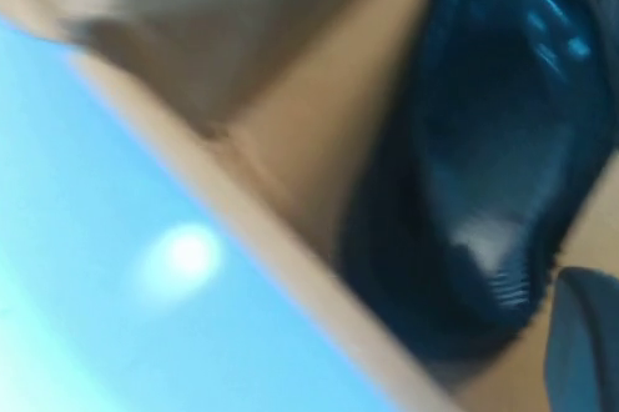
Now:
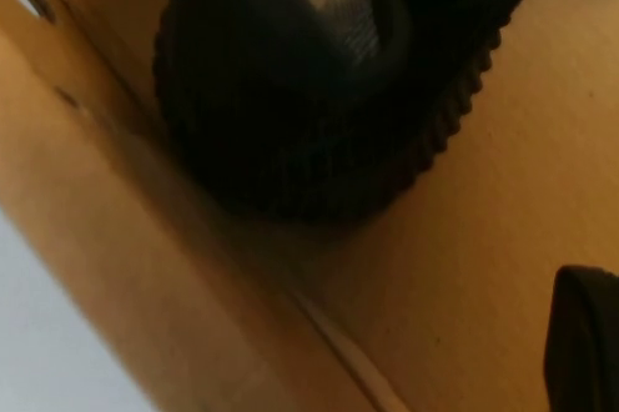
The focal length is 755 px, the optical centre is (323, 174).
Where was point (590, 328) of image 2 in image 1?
on the gripper
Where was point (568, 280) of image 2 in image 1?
on the gripper
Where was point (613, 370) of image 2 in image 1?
on the gripper
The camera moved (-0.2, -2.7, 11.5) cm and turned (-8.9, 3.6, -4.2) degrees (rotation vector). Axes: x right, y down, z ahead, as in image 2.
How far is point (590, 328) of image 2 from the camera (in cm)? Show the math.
Same point in image 1: it moves with the camera, so can't triangulate
Depth by eye ≈ 9.3 cm
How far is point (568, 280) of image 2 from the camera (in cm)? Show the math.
Same point in image 1: it moves with the camera, so can't triangulate
Depth by eye ≈ 10.9 cm
